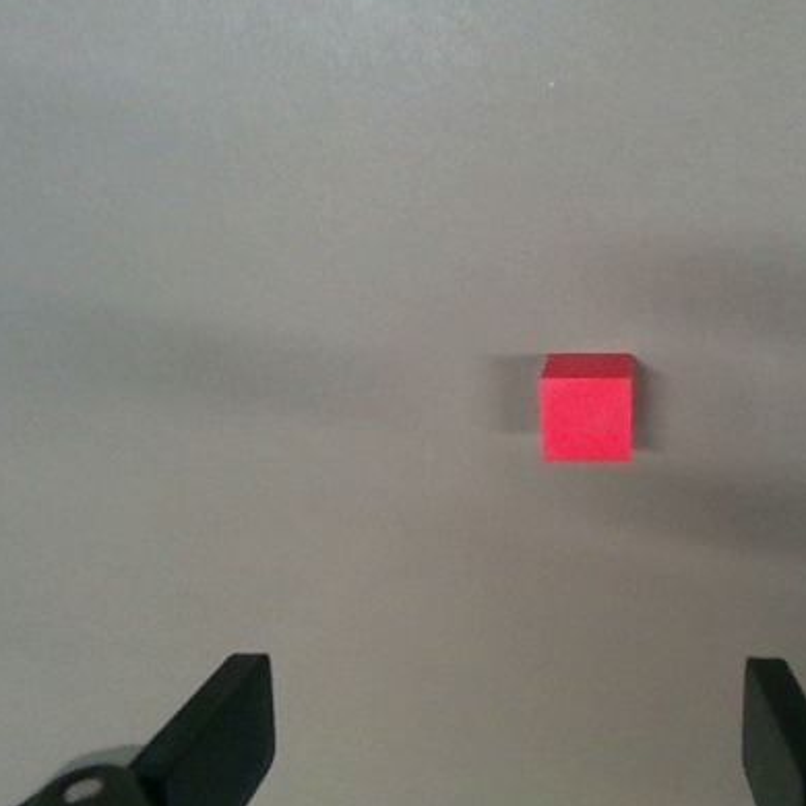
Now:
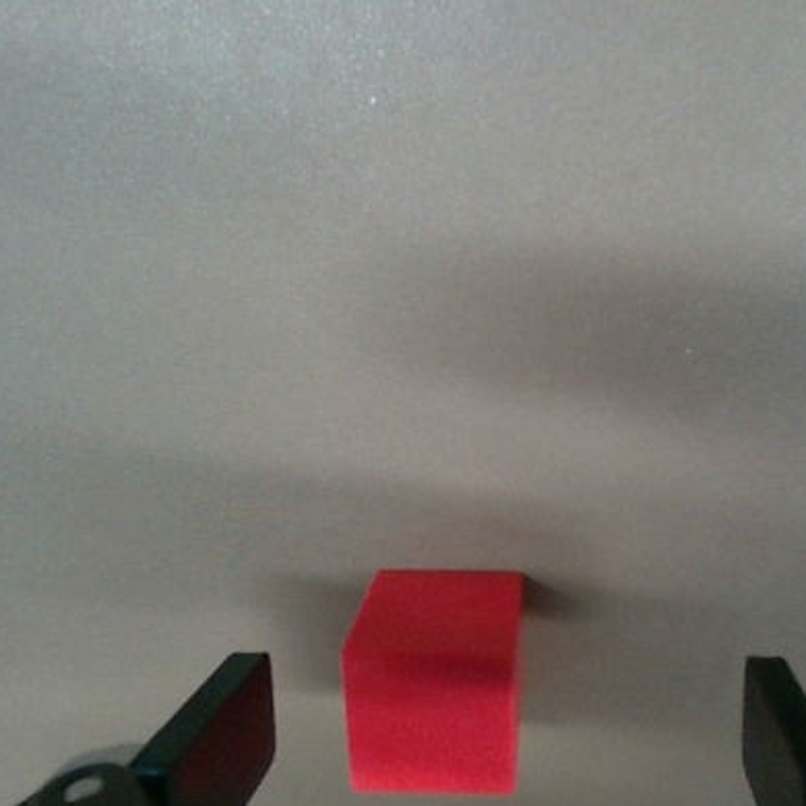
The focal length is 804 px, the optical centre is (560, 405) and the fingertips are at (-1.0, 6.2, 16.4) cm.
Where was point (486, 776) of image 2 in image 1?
[621, 454]
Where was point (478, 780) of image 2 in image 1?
[617, 457]
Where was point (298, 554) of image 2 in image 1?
[497, 343]
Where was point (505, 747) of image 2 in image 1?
[626, 434]
